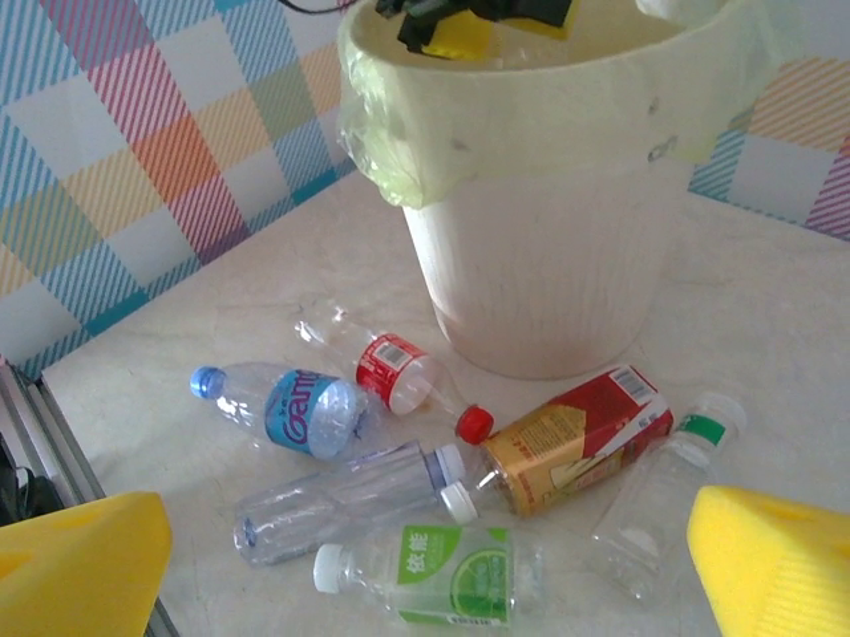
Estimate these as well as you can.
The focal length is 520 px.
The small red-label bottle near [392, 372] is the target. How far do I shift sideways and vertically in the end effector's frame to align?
The sideways and vertical offset from the gripper's axis to the small red-label bottle near [392, 372] is 1.0 in left and 6.7 in down.
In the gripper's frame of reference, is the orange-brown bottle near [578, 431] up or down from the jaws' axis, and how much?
For the arm to point straight at the orange-brown bottle near [578, 431], its up/down shift in the gripper's frame is 6.7 in down.
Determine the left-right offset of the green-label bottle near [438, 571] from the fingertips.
The lateral move that lines the hand up with the green-label bottle near [438, 571] is 0.4 in right.
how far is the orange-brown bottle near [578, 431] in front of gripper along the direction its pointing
In the gripper's forward direction, the gap from the tips to the orange-brown bottle near [578, 431] measures 9.4 in.
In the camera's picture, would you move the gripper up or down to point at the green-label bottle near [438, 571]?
To face the green-label bottle near [438, 571] head-on, the arm should shift in its camera frame down.
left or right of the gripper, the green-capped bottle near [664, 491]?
In the photo, the green-capped bottle near [664, 491] is found to the right of the gripper.
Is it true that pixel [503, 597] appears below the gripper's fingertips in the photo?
Yes.
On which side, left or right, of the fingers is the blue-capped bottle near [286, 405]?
To line up with the blue-capped bottle near [286, 405], the gripper must shift left.
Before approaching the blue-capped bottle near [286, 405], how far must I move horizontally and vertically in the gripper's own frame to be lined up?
Aligning the claw with the blue-capped bottle near [286, 405] in the end effector's frame takes 4.5 in left and 7.3 in down.
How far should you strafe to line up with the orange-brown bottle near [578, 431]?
Compared with the fingertips, the orange-brown bottle near [578, 431] sits off to the side by 4.5 in right.
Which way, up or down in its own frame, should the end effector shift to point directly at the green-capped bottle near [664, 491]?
In the gripper frame, pointing straight at the green-capped bottle near [664, 491] requires the gripper to move down.
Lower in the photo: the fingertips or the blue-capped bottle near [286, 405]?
The fingertips are lower in the photo.
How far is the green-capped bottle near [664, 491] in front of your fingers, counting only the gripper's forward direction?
Counting only the direction the gripper points, the green-capped bottle near [664, 491] is ahead of the jaw tips by 9.0 in.
